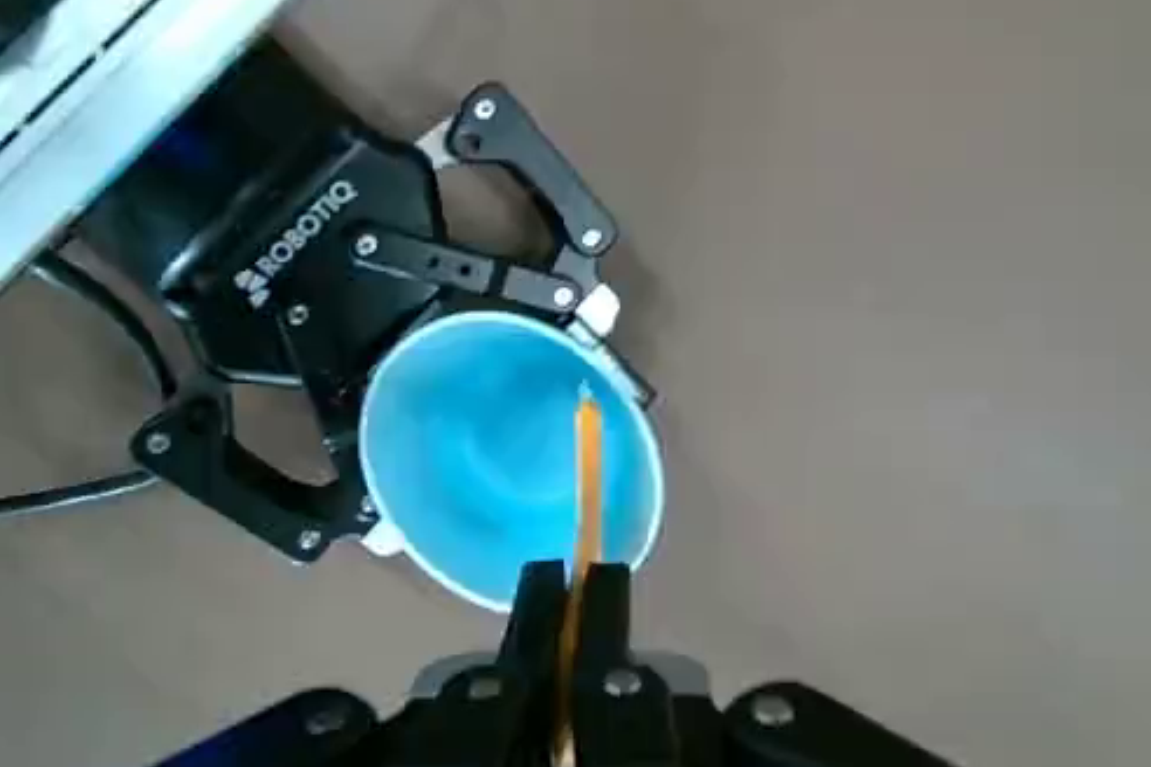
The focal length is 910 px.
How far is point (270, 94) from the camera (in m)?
0.224
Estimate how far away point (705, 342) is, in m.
0.319
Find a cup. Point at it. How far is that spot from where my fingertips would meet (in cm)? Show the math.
Where the fingertips would meet: at (582, 601), depth ≈ 15.6 cm
Cup: at (471, 398), depth ≈ 28.3 cm
Forward = object depth - fingertip depth = 28.3 - 15.6 = 12.7 cm
Right of the fingertips ≈ -4.2 cm
Down from the fingertips ≈ -1.9 cm
Total distance = √(forward² + right² + down²) = √(12.7² + (-4.2)² + (-1.9)²) = 13.5 cm
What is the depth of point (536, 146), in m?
0.254
